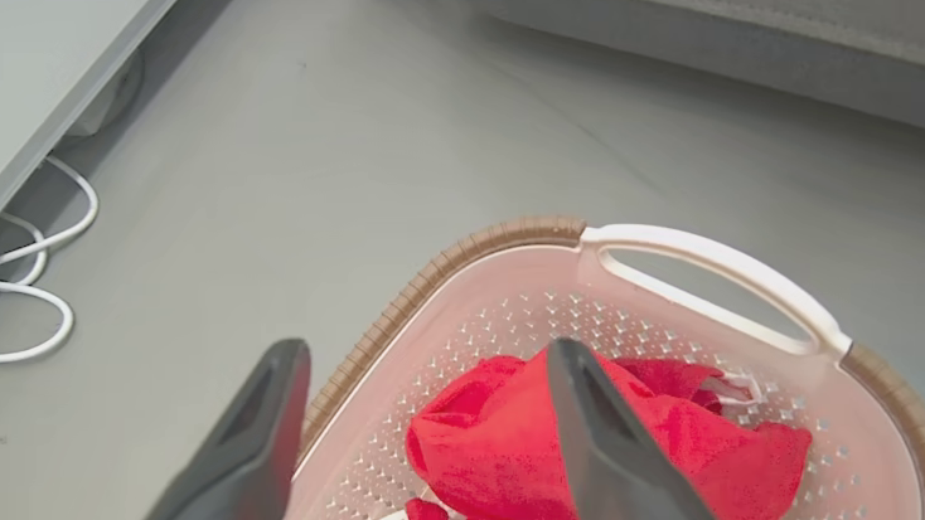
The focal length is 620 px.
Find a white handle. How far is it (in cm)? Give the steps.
Position in the image: (634, 237)
Edge pixels: (599, 227), (850, 340)
Span in the image = √((850 - 599)² + (340 - 227)²) = 275 px
Actual span ≈ 10.8 cm
Distance from the camera = focal length · actual span / span in the image = 620 · 10.8 / 275 = 24.3 cm
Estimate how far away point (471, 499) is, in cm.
28.6
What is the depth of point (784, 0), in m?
0.334
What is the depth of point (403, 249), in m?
0.485
